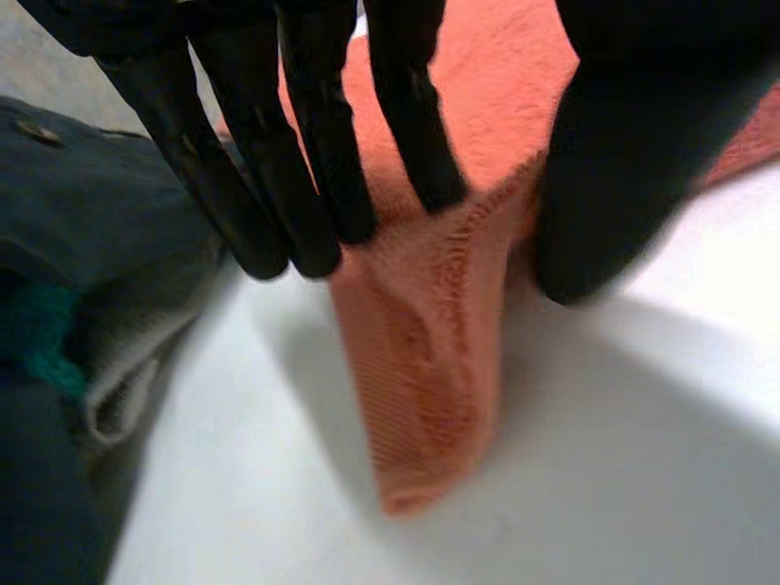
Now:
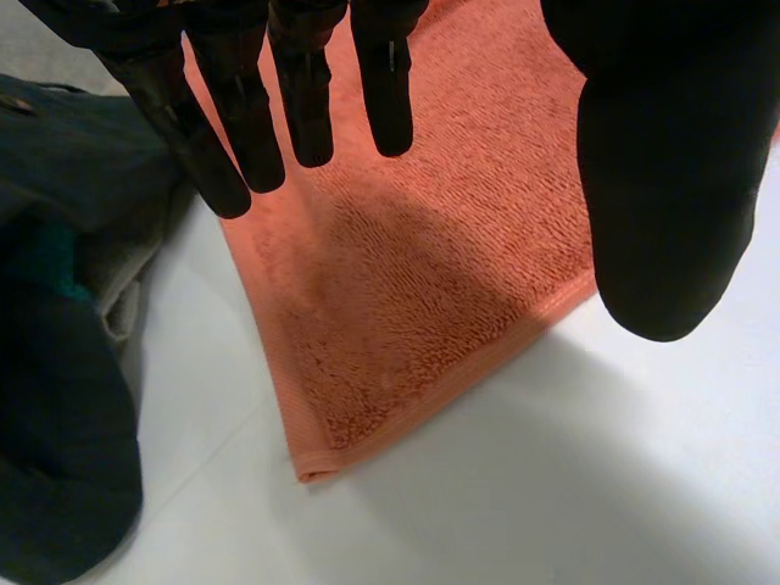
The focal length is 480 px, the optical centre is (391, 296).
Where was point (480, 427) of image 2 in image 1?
out of view
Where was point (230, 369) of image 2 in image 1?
[252, 510]
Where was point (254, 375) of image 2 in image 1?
[284, 528]
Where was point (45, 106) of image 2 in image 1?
[81, 140]
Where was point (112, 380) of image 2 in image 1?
[78, 512]
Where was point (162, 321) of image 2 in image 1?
[177, 417]
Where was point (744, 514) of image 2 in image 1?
out of view
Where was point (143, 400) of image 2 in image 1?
[127, 540]
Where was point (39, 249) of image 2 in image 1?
[17, 310]
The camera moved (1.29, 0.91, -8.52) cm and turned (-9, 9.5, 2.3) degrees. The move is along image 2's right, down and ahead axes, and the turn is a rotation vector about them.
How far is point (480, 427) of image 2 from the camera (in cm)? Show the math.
Match in image 1: out of view, so can't triangulate
Estimated depth ≈ 16.7 cm
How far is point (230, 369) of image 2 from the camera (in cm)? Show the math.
Match in image 1: (252, 510)
Lens distortion: small
Without the rotation = (252, 510) rotated by (9, -9.5, -2.3) degrees = (179, 442)
Parallax in y = 442 − 369 = 73 px
Pixels from centre = 442 − 296 = 146 px
Depth = (focal length × move down − pixels from centre × move ahead) / parallax = (480 × 0.91 − 146 × (-8.52)) / 73 = (436.8 − (-1243.92)) / 73 = 1680.72 / 73 = 23.0 cm
